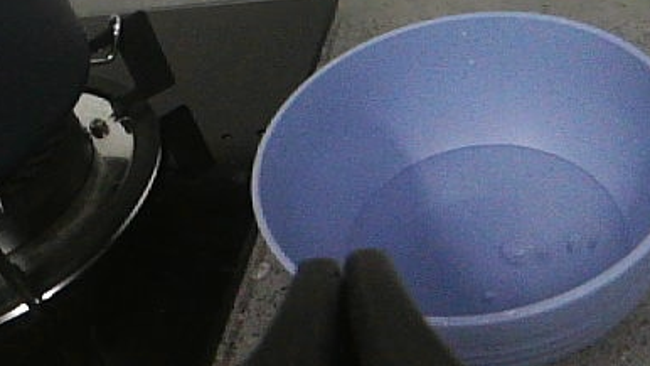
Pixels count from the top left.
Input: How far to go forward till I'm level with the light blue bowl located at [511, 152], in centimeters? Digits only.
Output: 21.9
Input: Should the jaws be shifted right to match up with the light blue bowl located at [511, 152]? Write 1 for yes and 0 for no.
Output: 1
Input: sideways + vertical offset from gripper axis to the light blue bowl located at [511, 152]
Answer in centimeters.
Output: right: 7.2 and down: 7.6
